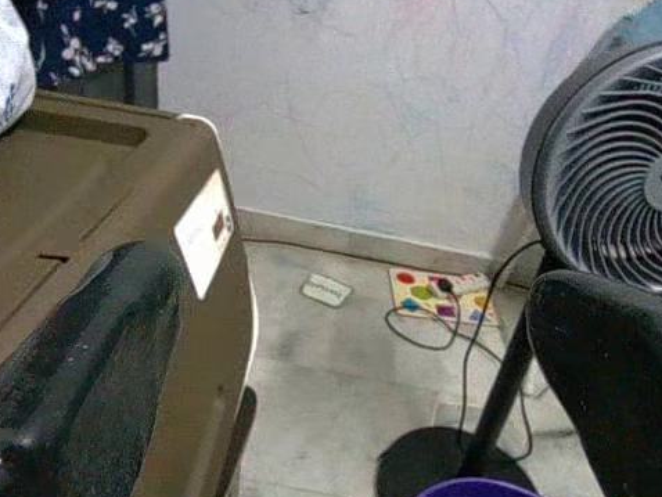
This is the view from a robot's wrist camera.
I want to know how far point (81,187) is from the camera. I need it in centimetres.
31.5 cm.
From the camera, how far is point (169,305), in centimetres?
9.4 cm.
Less than 14 cm between the lens and point (0,104)? True or false?
False.
Work out whether point (574,4) or point (632,332) is the more distant one.
Point (574,4).
Can you see whether point (542,233) or point (141,411) is farther from the camera?
Point (542,233).
